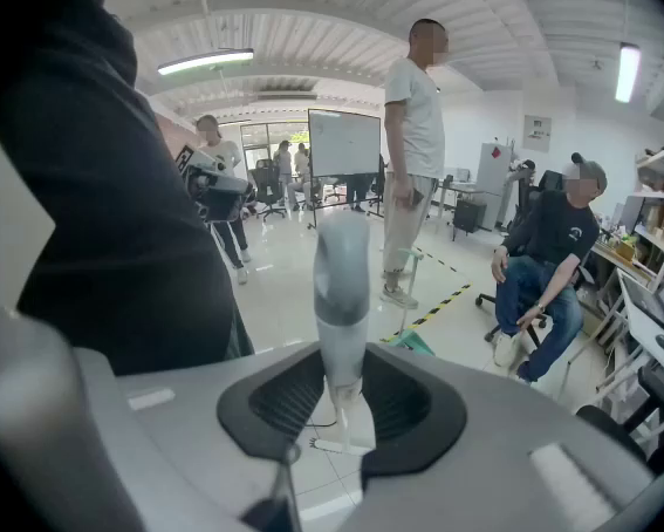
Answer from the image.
pixel (286, 170) depth	3.54 meters.
the dustpan distance from lens	0.99 meters.
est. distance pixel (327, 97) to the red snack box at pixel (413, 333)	Red snack box not found.
